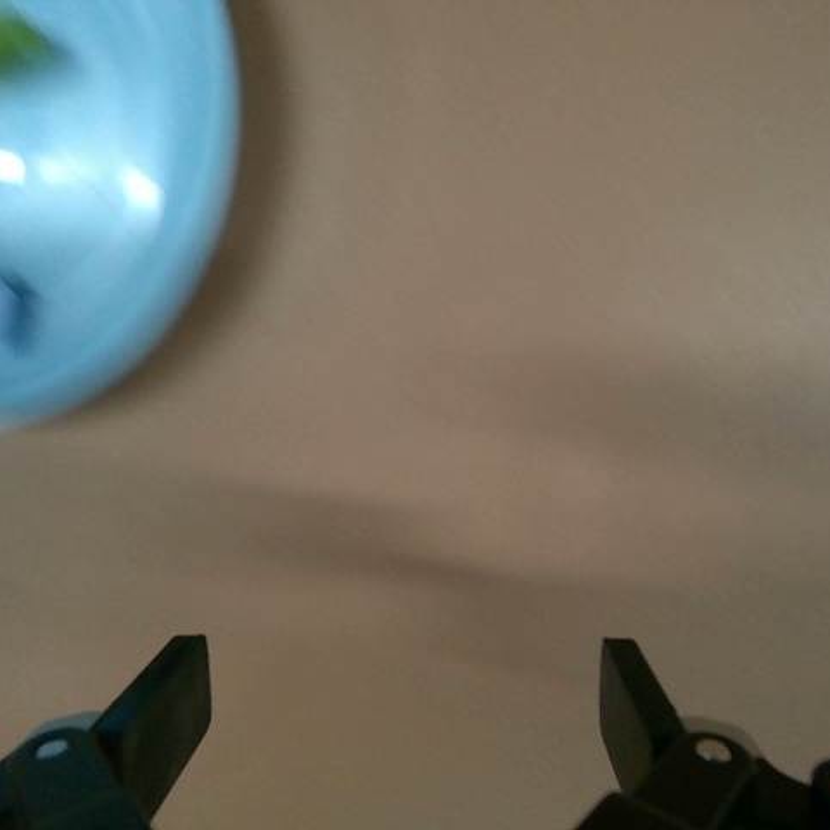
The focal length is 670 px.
Input: the move, not forward, that aims the claw at the blue plate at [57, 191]? A rough figure will do.
Output: Left by 11cm; up by 13cm
Input: Advance the TCP 10cm along its approach direction: would it remain short of the blue plate? Reply YES or NO.
Output: NO
